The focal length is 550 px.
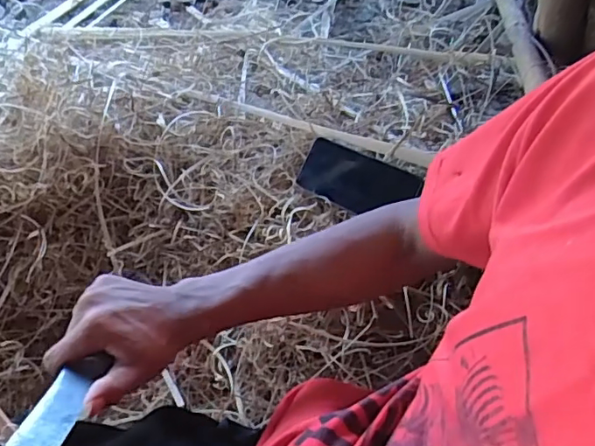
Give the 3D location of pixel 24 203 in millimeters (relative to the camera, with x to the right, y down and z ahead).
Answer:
(-390, -28, 791)

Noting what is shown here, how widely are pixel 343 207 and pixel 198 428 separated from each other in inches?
15.00

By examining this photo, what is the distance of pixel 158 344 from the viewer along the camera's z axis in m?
0.437

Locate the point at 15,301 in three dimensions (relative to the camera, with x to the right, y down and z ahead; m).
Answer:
(-0.423, 0.117, 0.829)

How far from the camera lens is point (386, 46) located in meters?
1.141

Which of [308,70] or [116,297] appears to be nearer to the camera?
[116,297]

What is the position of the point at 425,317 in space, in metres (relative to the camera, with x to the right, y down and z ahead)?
(0.160, 0.118, 0.689)

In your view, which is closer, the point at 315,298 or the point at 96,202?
the point at 315,298

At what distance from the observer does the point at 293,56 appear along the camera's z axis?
1.092 meters

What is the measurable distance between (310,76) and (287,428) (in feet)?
2.500

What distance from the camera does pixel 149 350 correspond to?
1.410 feet

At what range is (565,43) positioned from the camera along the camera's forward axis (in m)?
1.023

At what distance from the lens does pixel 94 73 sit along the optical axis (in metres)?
1.062

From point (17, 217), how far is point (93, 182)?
0.377 feet

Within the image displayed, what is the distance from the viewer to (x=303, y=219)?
77.7cm

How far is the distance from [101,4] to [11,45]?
293mm

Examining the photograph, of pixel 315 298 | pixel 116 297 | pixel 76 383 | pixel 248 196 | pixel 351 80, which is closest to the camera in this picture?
pixel 76 383

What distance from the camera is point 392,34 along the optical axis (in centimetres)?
119.6

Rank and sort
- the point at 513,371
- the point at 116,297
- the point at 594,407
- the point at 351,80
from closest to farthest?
the point at 594,407, the point at 513,371, the point at 116,297, the point at 351,80

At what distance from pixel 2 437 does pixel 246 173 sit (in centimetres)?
53.3

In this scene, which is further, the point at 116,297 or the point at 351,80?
the point at 351,80

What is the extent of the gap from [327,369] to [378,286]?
22.6cm

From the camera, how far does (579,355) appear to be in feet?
0.770
